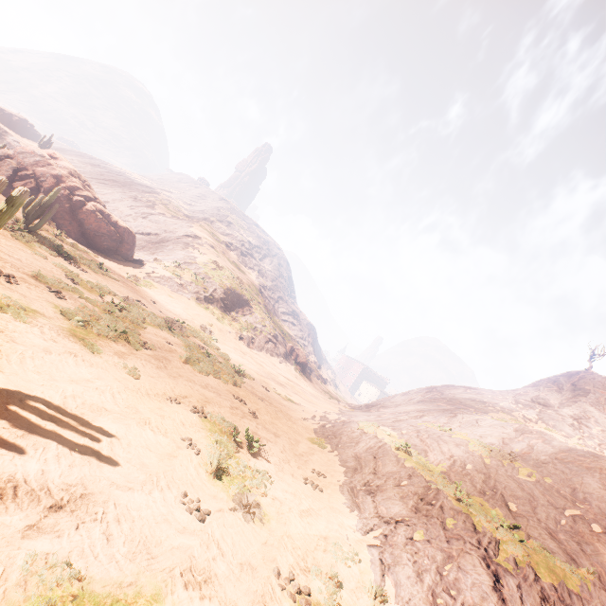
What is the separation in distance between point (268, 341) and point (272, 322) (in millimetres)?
7968

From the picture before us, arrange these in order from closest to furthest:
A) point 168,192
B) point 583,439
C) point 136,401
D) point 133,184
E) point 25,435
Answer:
point 25,435 < point 136,401 < point 583,439 < point 133,184 < point 168,192

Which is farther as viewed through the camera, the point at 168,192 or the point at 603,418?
the point at 168,192

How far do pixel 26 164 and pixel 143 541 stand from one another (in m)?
29.7

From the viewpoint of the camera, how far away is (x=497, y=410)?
2759 centimetres

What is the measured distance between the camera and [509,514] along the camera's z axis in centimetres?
1110

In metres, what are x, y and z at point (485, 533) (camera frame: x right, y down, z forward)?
(5.27, 6.66, 8.76)

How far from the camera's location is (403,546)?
322 inches

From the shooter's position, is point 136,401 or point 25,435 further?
point 136,401

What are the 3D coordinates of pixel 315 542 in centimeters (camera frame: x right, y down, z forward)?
(31, 589, 746)

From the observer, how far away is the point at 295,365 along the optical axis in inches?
1809

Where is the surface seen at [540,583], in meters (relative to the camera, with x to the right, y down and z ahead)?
(6.12, 7.24, 7.82)

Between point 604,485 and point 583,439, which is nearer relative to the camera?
point 604,485

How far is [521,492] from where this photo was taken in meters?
12.4

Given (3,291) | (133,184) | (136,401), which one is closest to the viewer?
(136,401)

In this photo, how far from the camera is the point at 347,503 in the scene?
10367 millimetres

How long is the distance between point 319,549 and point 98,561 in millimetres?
5269

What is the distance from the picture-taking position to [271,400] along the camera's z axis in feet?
61.1

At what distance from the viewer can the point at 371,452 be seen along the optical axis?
46.9 ft

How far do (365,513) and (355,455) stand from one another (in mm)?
4231

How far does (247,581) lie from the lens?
16.5 feet

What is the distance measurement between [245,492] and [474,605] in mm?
5718

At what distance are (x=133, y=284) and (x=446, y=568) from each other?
80.1 feet
